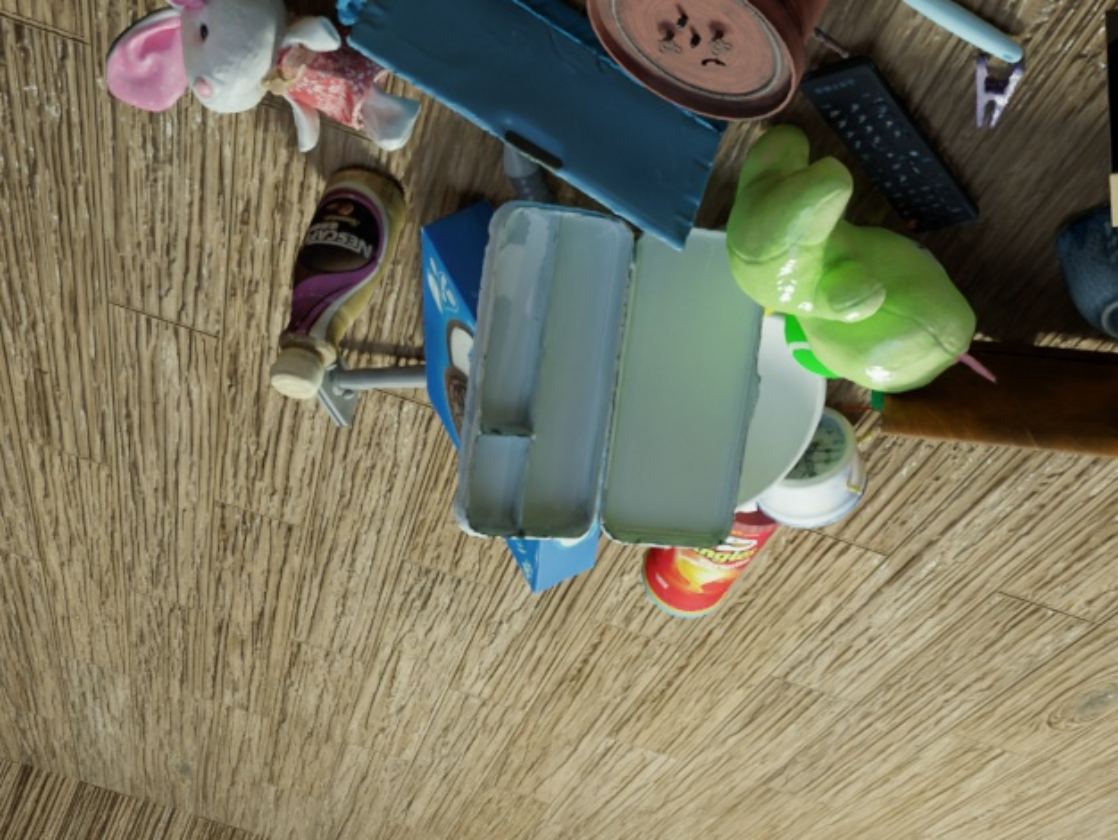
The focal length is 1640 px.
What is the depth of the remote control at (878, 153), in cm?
96.8
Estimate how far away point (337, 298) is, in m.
1.073
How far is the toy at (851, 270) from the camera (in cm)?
99.0
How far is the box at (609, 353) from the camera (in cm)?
101.2
